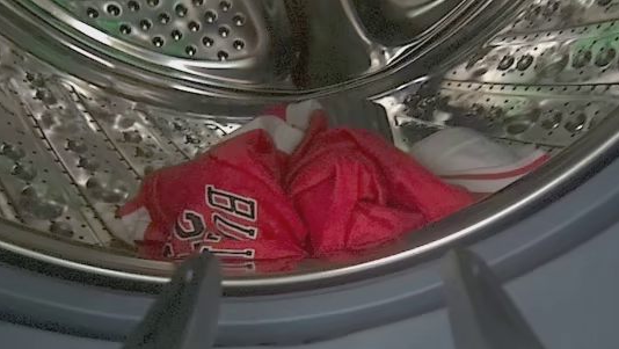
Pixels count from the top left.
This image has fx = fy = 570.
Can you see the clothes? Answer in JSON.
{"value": true}
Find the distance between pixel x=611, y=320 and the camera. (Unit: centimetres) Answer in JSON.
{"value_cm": 16.1}
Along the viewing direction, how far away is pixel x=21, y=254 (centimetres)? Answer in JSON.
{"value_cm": 20.8}
